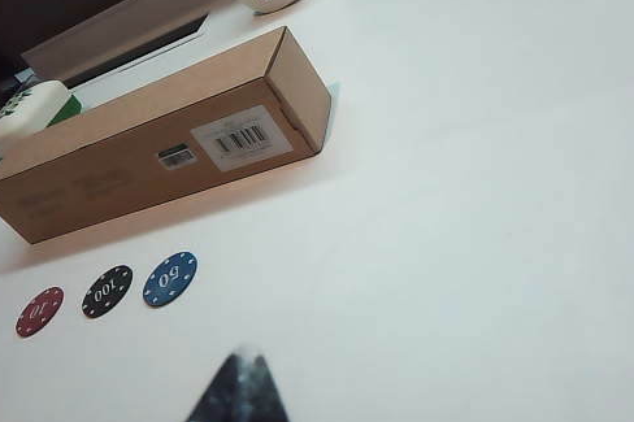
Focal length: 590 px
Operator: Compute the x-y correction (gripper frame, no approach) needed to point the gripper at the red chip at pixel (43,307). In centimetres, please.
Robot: Left: 18 centimetres; down: 24 centimetres.
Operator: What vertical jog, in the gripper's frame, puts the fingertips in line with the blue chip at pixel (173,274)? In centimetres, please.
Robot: Down: 19 centimetres.
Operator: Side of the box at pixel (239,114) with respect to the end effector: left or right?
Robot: Left.
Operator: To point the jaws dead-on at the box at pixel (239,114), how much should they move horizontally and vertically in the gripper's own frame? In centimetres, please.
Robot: Left: 4 centimetres; down: 11 centimetres.
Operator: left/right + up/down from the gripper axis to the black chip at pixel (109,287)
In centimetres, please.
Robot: Left: 12 centimetres; down: 21 centimetres.
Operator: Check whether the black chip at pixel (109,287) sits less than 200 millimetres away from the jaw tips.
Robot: No.
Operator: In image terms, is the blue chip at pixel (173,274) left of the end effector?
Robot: Yes.
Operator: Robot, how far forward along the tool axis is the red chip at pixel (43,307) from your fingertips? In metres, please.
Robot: About 0.22 metres.
